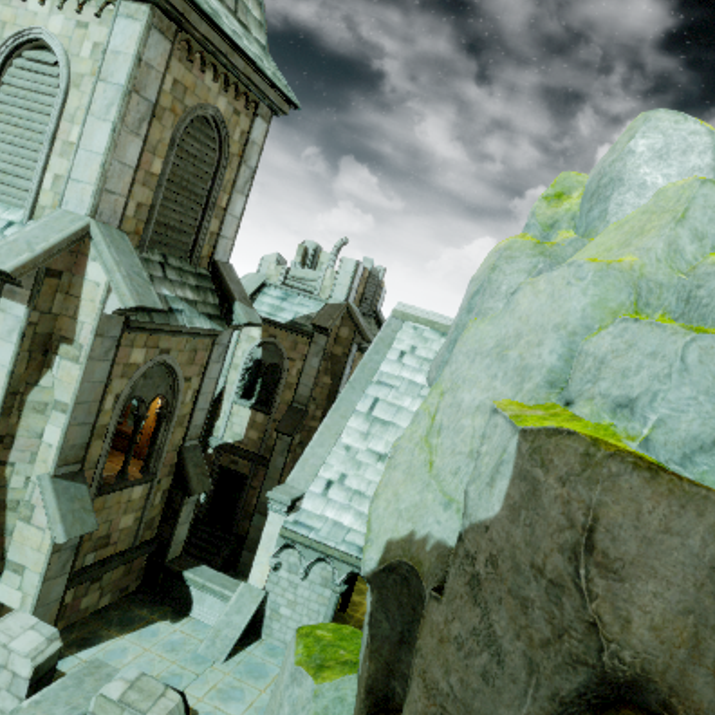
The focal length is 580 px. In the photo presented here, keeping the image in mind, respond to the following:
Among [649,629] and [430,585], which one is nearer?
[649,629]

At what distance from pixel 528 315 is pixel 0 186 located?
11850 millimetres

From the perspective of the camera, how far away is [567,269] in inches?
245

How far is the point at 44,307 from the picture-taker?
11978 mm

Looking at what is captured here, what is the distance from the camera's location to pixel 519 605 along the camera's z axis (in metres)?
4.44

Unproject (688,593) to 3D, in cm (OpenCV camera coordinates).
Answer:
(232, 165, 381)

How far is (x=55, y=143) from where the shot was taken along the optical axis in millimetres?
12565

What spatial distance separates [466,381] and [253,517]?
2079 cm

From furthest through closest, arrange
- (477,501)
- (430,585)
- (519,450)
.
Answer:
1. (430,585)
2. (477,501)
3. (519,450)

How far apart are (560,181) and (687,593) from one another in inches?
331

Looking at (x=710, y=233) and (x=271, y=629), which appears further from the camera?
(x=271, y=629)

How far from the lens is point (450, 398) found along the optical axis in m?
7.24

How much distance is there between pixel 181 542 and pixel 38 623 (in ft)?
21.3

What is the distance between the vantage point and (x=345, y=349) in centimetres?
2597

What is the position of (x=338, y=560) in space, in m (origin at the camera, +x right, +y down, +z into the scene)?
(-0.38, 5.13, 14.88)

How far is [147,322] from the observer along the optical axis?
43.1 feet

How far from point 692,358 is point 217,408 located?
969 inches

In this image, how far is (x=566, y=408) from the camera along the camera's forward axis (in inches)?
212

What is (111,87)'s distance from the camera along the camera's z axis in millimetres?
12091

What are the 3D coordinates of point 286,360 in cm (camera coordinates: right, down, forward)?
(-297, 11, 2610)

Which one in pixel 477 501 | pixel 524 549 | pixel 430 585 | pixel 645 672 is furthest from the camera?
pixel 430 585

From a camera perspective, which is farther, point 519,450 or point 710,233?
point 710,233

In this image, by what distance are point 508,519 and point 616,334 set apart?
77.1 inches
